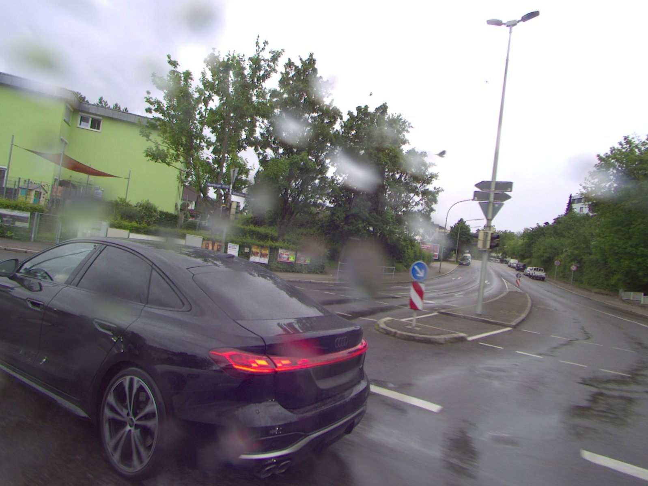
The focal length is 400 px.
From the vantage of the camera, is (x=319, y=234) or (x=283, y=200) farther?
(x=319, y=234)

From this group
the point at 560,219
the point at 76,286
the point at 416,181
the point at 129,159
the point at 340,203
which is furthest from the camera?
the point at 560,219

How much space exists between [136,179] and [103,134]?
461 cm

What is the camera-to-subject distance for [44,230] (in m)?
22.8

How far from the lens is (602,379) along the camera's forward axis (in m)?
7.15

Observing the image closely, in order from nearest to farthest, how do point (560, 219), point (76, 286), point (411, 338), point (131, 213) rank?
point (76, 286)
point (411, 338)
point (131, 213)
point (560, 219)

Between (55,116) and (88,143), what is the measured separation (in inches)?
137

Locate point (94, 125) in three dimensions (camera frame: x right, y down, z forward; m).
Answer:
(-22.42, -11.05, 39.54)

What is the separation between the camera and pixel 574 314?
2059 centimetres

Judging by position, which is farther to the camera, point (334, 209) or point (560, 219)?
point (560, 219)

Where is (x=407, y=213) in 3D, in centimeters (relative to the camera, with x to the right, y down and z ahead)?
(861, -287, 4142)

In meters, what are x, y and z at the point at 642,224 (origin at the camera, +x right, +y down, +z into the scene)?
(26.36, -1.51, 33.07)

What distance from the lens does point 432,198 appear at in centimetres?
3993

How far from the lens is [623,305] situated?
33.5m

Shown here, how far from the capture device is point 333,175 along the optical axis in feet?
118

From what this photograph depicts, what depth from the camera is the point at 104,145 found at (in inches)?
1433

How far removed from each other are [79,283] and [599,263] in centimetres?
5490

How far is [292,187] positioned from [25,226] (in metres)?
15.0

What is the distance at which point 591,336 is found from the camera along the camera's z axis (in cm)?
1299

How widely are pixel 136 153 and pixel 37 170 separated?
7.76m

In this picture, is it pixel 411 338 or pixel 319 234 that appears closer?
pixel 411 338

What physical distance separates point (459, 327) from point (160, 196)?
33.4 metres

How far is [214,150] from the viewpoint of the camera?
3214 centimetres
